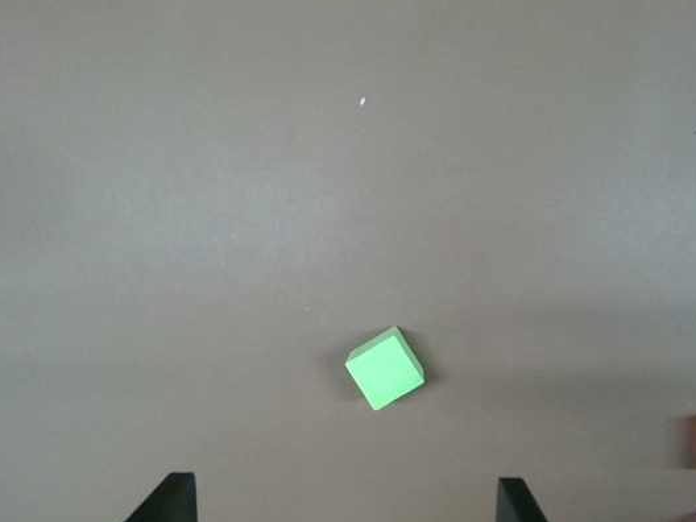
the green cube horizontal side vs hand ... right
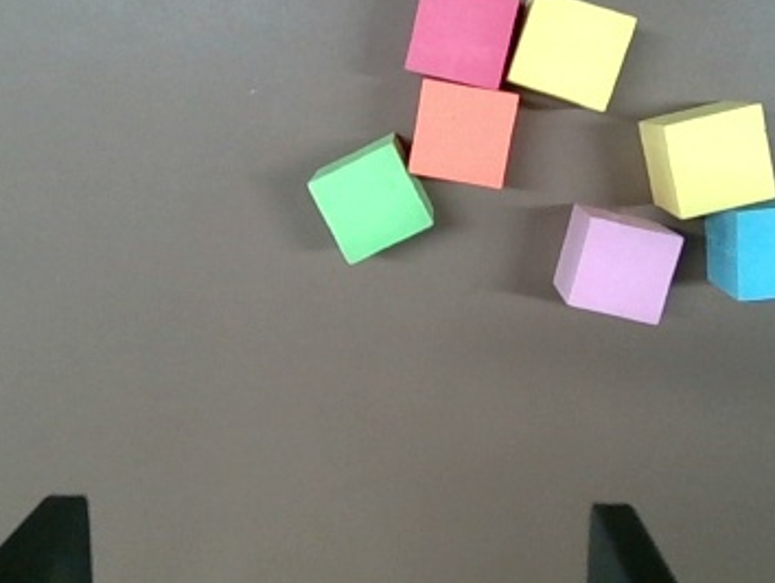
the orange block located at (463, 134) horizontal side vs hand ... right
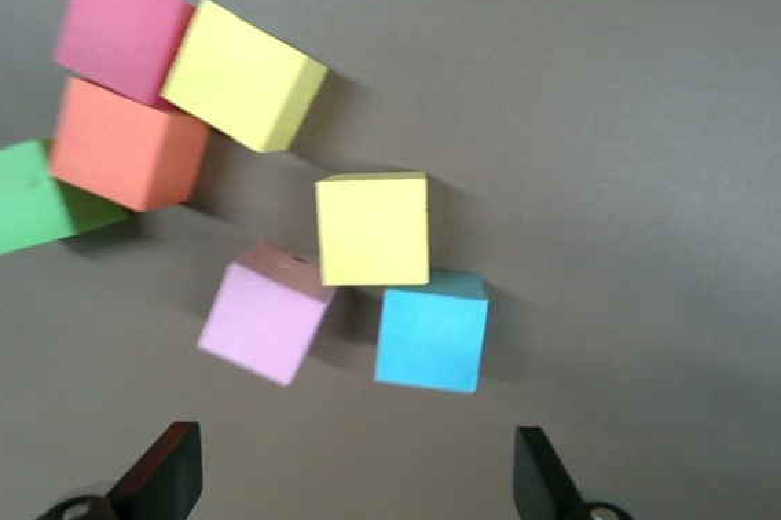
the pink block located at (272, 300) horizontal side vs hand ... left
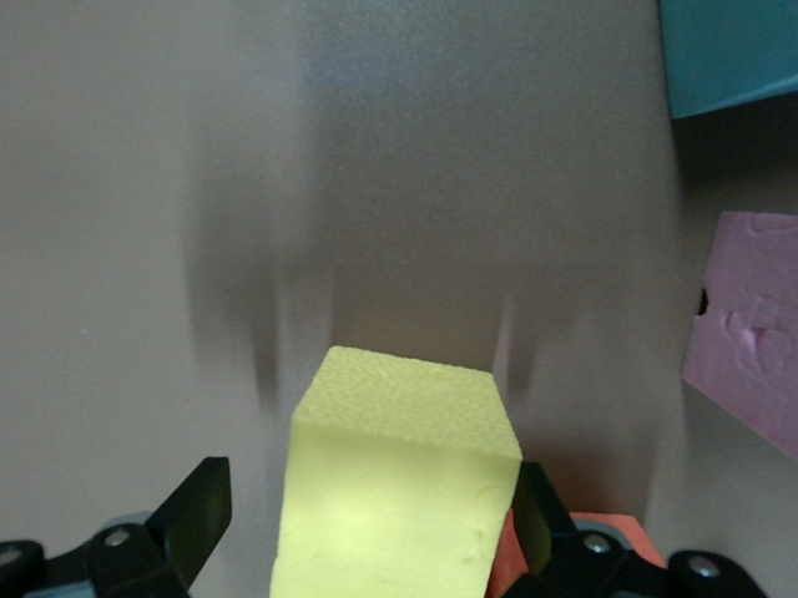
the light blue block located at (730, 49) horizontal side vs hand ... right
